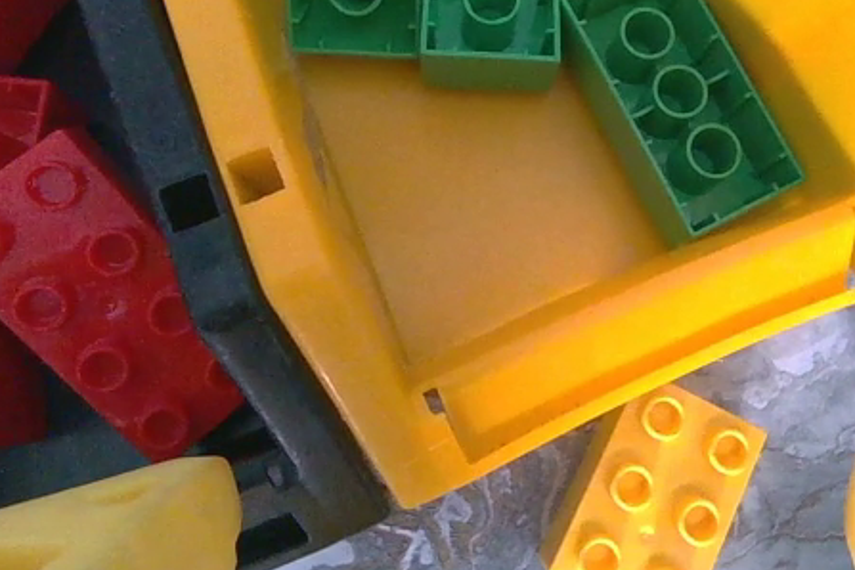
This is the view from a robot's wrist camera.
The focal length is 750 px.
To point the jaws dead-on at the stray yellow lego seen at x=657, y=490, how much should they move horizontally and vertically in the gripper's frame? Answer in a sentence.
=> The gripper should go 0.03 meters to the right and 0.05 meters down.
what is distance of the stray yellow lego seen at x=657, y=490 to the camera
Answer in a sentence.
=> Relative to the camera, the stray yellow lego seen at x=657, y=490 sits at a depth of 0.16 meters.
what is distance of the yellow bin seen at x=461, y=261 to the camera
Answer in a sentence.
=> Relative to the camera, the yellow bin seen at x=461, y=261 sits at a depth of 0.18 meters.
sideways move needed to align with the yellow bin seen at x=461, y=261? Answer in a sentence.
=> The sideways correction needed to align the end effector with the yellow bin seen at x=461, y=261 is 0.02 meters to the left.
